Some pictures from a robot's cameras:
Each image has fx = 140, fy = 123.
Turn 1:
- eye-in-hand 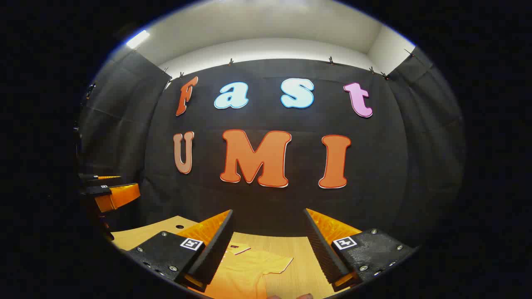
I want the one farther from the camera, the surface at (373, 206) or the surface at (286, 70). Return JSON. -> {"value": "surface at (286, 70)"}
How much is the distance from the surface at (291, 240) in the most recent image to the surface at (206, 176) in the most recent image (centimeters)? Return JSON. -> {"value_cm": 62.9}
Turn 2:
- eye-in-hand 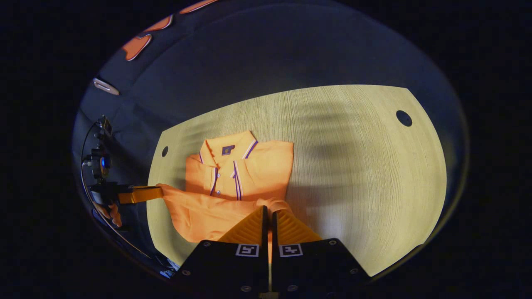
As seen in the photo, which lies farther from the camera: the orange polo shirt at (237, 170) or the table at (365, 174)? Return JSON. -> {"value": "orange polo shirt"}
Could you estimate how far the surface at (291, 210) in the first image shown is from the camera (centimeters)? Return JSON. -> {"value_cm": 61.4}
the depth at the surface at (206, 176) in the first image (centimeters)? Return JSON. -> {"value_cm": 68.9}
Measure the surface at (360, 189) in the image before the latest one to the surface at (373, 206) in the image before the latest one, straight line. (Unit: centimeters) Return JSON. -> {"value_cm": 18.5}
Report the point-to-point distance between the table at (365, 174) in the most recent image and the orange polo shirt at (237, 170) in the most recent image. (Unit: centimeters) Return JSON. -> {"value_cm": 25.0}
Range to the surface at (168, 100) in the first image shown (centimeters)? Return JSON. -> {"value_cm": 74.0}
